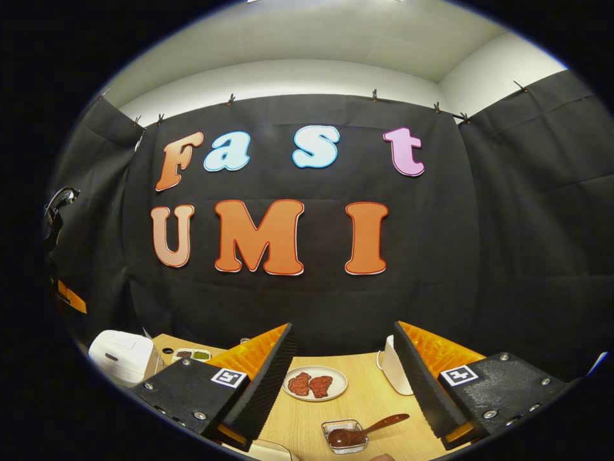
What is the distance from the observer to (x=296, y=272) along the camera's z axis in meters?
0.75

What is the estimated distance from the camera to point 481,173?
711 millimetres

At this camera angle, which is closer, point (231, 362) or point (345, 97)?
point (231, 362)

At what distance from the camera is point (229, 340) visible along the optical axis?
0.76m

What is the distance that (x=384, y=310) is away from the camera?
2.366ft

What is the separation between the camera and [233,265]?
0.77 meters

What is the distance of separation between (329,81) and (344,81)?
0.10m

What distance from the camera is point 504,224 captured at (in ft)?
1.87

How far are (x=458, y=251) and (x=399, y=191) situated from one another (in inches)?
16.21

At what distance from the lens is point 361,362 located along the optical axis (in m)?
0.59

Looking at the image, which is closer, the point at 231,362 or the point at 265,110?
the point at 231,362

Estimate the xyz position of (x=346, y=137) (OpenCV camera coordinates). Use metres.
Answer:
(0.154, -0.457, 0.793)

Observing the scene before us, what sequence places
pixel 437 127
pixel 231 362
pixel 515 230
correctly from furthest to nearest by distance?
pixel 437 127 → pixel 515 230 → pixel 231 362

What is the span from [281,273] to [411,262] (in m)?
0.51

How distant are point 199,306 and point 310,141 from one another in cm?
95.0

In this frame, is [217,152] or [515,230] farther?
[217,152]

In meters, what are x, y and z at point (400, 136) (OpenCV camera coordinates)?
(0.413, -0.501, 0.788)

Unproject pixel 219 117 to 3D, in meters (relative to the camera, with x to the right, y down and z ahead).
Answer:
(-0.477, -0.644, 0.832)

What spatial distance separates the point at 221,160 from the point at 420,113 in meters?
1.03

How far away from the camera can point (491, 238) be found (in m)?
0.64

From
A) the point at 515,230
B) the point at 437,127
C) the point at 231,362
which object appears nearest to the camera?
the point at 231,362

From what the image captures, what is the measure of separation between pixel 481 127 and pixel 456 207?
23.08 inches

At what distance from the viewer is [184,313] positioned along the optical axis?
79.8cm
